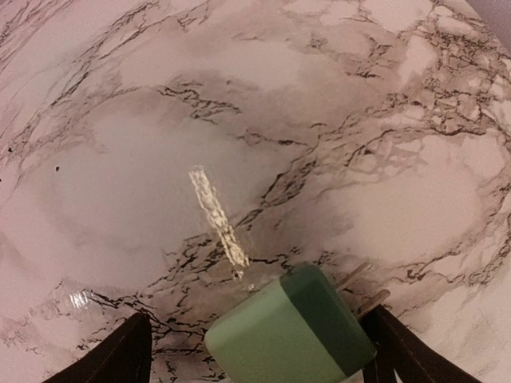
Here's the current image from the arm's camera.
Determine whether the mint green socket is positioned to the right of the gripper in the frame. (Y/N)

Y.

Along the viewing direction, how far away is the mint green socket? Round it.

8 cm.

